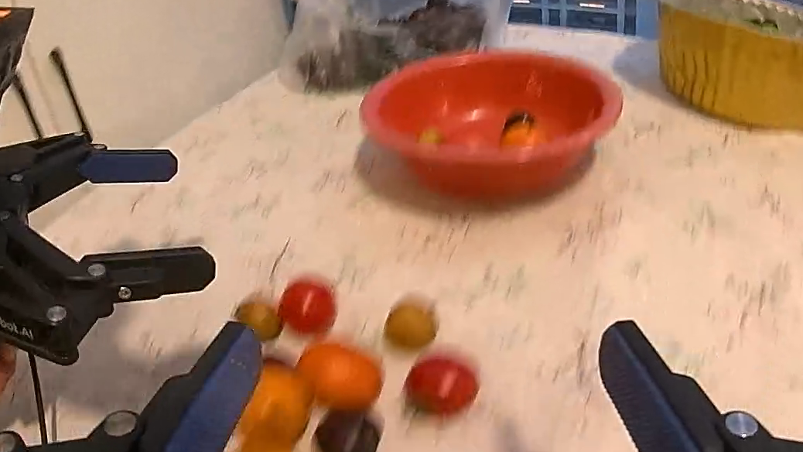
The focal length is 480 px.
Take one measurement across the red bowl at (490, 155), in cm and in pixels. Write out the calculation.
Real size ≈ 17.0 cm
Edges: (362, 125), (613, 125)
Size in the image = 613 − 362 = 251 px
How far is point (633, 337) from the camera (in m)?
0.100
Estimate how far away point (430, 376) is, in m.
0.193
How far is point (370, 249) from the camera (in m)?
0.305
